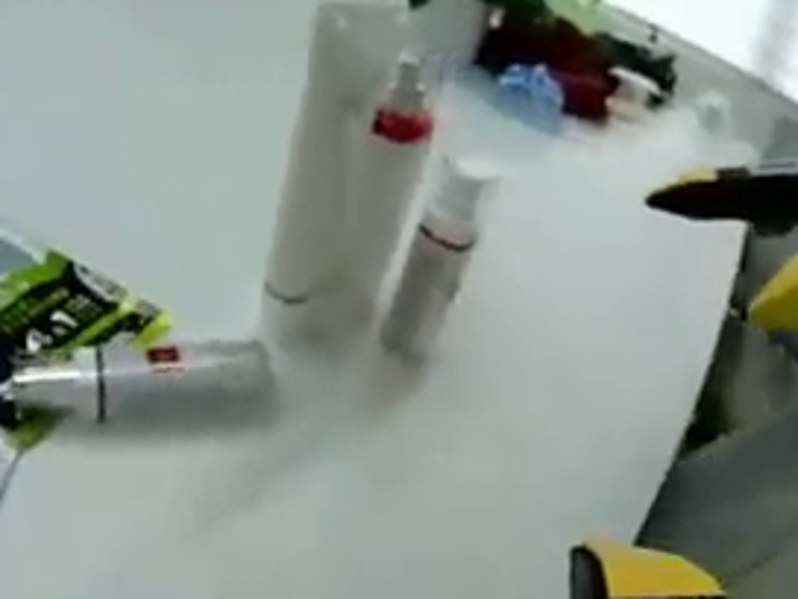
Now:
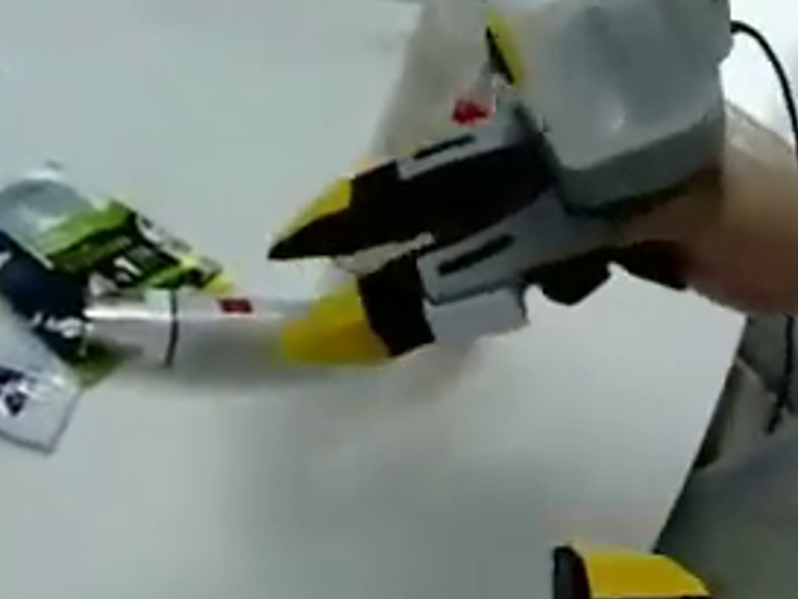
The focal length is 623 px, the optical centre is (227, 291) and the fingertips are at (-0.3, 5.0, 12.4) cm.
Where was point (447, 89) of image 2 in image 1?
[353, 104]
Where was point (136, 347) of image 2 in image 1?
[69, 407]
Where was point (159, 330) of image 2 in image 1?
[88, 388]
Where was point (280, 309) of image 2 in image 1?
[213, 353]
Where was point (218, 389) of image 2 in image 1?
[156, 438]
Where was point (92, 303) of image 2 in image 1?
[23, 367]
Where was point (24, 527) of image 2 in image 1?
out of view
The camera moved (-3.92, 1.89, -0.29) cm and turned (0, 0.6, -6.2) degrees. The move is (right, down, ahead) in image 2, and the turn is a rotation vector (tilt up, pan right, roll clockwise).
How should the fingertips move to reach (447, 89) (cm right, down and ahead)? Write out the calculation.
Same point in image 1: (353, 104)
Lens distortion: too large to triangulate
Estimated depth ≈ 28.1 cm
Right of the camera ≈ 10.8 cm
Down from the camera ≈ -9.9 cm
From the fingertips = (right, down, depth) − fingertips = (10.8, -9.9, 28.1) − (-0.3, 5.0, 12.4) = (11.1, -14.9, 15.7) cm
Is that point where the fingertips would close? no
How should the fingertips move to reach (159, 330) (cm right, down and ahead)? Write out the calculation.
Same point in image 1: (88, 388)
Lens distortion: small
Corrected for the turn = (88, 388) rotated by (0, -0.6, 6.2) degrees = (71, 372)
Shift in x = 71 − 159 = -88 px
Pixels from centre = 71 − 227 = -156 px
Depth = (focal length × move right − pixels from centre × move ahead) / shift = (623 × (-3.92) − (-156) × (-0.29)) / (-88) = (-2442.16 − 45.24) / (-88) = -2487.4 / (-88) = 28.3 cm
Right of the camera = (x − centre x) × depth / focal length = (159 − 227) × 28.3 / 623 = -3.1 cm
Down from the camera = (y − centre y) × depth / focal length = (330 − 291) × 28.3 / 623 = 1.8 cm
From the fingertips = (right, down, depth) − fingertips = (-3.1, 1.8, 28.3) − (-0.3, 5.0, 12.4) = (-2.8, -3.2, 15.9) cm
Is that point where the fingertips would close? no
